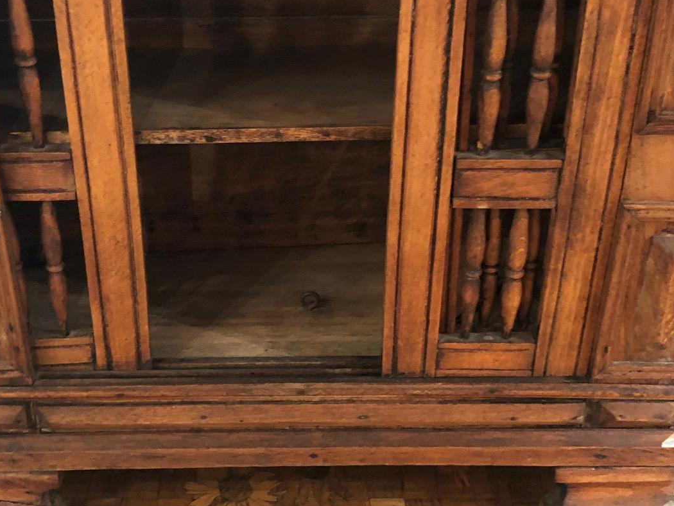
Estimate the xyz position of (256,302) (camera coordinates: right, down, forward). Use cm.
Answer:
(-10, 6, 127)

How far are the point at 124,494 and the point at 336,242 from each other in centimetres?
44

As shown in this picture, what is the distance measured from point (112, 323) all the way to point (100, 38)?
310mm

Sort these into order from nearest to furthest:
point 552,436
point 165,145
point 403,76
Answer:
point 403,76, point 552,436, point 165,145

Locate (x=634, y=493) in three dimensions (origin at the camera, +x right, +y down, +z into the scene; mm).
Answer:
(342, 277, 1217)

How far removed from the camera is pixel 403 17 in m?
0.95

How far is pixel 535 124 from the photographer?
102cm

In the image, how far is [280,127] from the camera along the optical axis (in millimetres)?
1054

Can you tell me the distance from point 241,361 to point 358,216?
1.20 ft

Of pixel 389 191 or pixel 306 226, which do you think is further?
pixel 306 226

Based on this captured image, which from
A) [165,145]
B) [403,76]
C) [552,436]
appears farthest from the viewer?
[165,145]

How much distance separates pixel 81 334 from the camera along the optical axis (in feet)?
3.65

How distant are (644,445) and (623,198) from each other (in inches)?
11.7

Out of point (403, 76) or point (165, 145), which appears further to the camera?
point (165, 145)

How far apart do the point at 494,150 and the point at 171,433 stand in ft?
1.53

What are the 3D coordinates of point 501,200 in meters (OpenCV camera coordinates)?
(0.16, -0.05, 1.05)

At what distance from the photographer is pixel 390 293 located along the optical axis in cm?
109

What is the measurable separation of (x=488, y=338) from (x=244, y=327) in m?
0.28

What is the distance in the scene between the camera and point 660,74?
96 cm

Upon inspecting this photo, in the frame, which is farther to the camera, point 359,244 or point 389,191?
point 359,244

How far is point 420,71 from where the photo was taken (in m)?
0.98

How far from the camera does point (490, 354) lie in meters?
1.13

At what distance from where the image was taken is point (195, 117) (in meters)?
1.08
